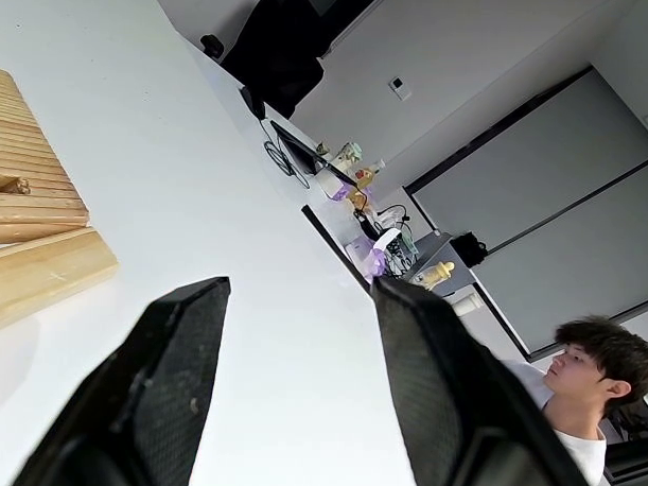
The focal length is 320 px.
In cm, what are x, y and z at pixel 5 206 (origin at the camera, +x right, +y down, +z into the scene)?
(-17.3, -2.0, 17.0)

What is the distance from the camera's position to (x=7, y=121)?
202 mm

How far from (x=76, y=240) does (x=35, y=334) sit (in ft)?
0.194

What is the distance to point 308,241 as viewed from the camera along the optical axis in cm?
59.6

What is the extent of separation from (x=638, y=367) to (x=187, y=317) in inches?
42.32

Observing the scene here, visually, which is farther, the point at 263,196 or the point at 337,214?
the point at 337,214

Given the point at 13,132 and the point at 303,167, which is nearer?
the point at 13,132

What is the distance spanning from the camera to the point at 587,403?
79.2cm

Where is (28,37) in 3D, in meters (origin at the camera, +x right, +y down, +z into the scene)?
(-0.283, -0.197, 0.304)

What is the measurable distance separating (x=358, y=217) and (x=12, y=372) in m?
0.988

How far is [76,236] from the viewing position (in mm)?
197

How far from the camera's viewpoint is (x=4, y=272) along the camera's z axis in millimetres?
151

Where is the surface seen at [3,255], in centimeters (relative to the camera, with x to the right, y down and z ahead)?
(-16.1, 0.6, 15.6)

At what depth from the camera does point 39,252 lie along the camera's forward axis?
0.566ft

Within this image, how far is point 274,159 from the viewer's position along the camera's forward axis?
2.400 feet

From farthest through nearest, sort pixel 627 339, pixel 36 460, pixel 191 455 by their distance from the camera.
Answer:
pixel 627 339
pixel 191 455
pixel 36 460

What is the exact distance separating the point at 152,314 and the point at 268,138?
78.5cm

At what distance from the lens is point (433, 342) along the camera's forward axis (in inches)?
2.49

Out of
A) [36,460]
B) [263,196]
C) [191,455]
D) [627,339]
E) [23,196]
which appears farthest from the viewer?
[627,339]

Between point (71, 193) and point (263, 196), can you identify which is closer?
point (71, 193)

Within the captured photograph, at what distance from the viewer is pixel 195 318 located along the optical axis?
0.073 metres

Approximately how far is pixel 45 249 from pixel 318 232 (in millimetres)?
529

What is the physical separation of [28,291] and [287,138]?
0.820m
